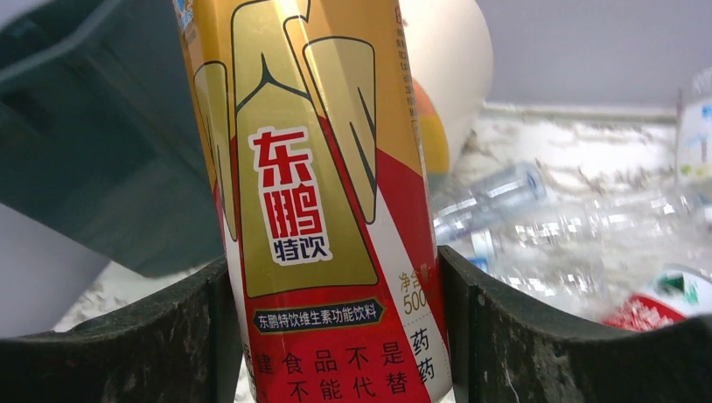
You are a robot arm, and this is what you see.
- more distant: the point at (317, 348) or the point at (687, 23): The point at (687, 23)
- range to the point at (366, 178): 9.5 cm
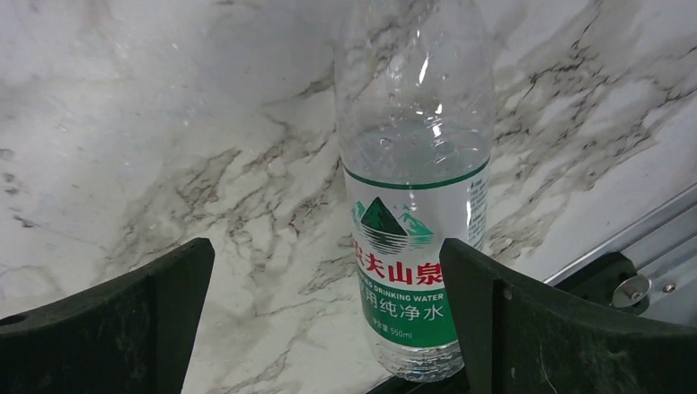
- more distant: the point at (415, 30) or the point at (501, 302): The point at (415, 30)
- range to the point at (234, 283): 22.7 cm
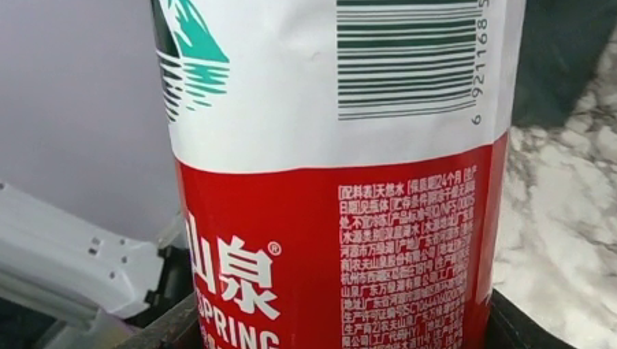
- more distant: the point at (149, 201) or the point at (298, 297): The point at (149, 201)
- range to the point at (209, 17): 7.7 cm
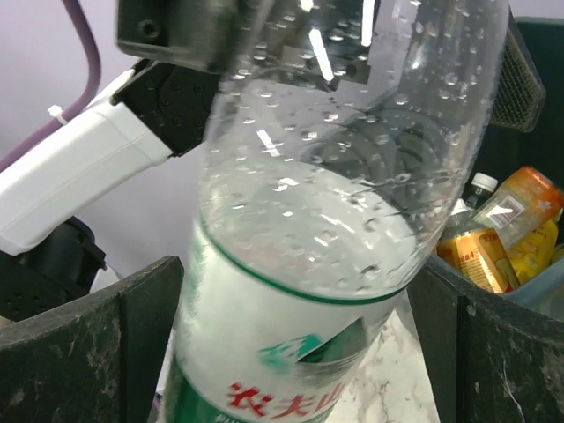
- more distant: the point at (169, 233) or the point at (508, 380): The point at (169, 233)
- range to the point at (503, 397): 7.1 cm
